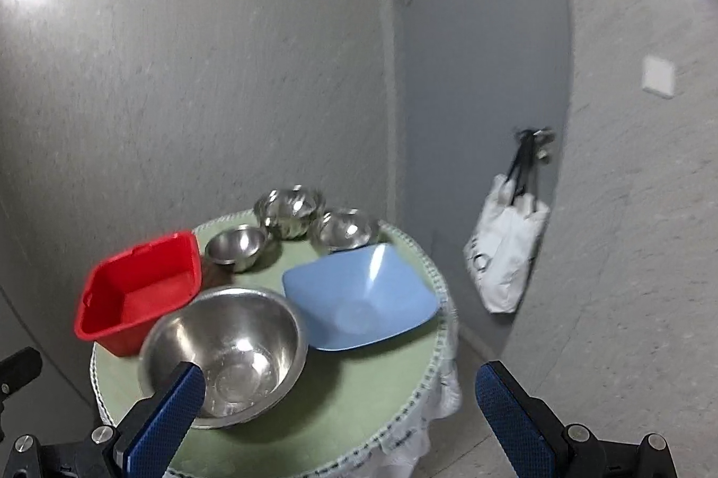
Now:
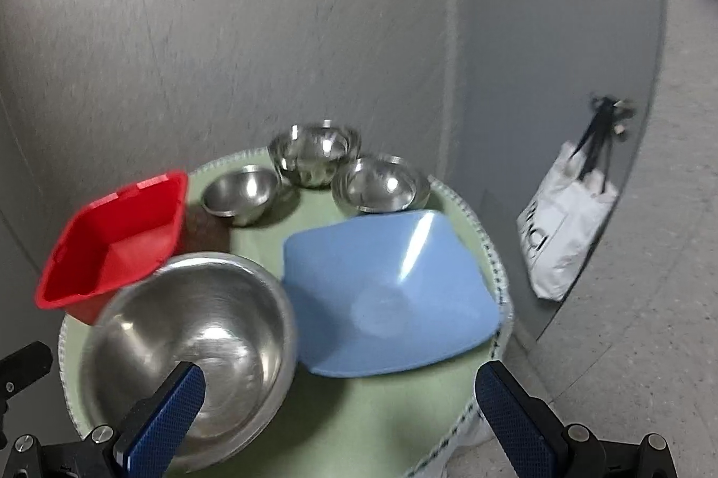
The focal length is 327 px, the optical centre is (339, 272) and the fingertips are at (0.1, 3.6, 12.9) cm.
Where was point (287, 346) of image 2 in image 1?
[300, 338]
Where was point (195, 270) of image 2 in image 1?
[220, 299]
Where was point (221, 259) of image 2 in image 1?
[240, 288]
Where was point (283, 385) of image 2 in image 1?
[298, 366]
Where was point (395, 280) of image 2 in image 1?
[363, 295]
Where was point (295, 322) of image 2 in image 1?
[303, 323]
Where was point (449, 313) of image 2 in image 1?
[403, 310]
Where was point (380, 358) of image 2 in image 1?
[359, 340]
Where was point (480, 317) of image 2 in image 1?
[425, 308]
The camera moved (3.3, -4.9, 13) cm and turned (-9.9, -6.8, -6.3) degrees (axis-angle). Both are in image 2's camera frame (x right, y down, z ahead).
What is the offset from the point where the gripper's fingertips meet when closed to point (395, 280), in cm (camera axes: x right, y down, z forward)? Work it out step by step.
Match in image 1: (363, 295)
Lens distortion: small
Corrected for the turn = (363, 295) rotated by (9.9, 6.8, 6.3) degrees = (403, 243)
Disparity in y = 243 - 280 = -37 px
Pixels from centre = 243 - 272 = -29 px
Depth = (focal length · move down - pixels from centre · move ahead) / disparity = (327 · (-4.9) - (-29) · 13) / (-37) = (-1602.3 - (-377)) / (-37) = -1225.3 / (-37) = 33.1 cm
Right of the camera = (x - centre x) · depth / focal length = (395 - 339) · 33.1 / 327 = 5.7 cm
Down from the camera = (y - centre y) · depth / focal length = (280 - 272) · 33.1 / 327 = 0.8 cm
Offset = (right, down, depth) - fingertips = (5.7, 0.8, 33.1) - (0.1, 3.6, 12.9) = (5.6, -2.8, 20.2) cm
If I closed now, would that point be between the fingertips? no
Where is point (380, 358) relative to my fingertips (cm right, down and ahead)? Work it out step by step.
Match in image 1: (359, 340)
Lens distortion: small
Corrected for the turn = (359, 340) rotated by (9.9, 6.8, 6.3) degrees = (393, 287)
Disparity in y = 287 - 358 = -71 px
Pixels from centre = 287 - 272 = 15 px
Depth = (focal length · move down - pixels from centre · move ahead) / disparity = (327 · (-4.9) - 15 · 13) / (-71) = (-1602.3 - 195) / (-71) = -1797.3 / (-71) = 25.3 cm
Right of the camera ≈ 3.3 cm
Down from the camera ≈ 6.9 cm
Offset = (right, down, depth) - fingertips = (3.3, 6.9, 25.3) - (0.1, 3.6, 12.9) = (3.2, 3.3, 12.4) cm
If I closed now, would that point be between the fingertips? no
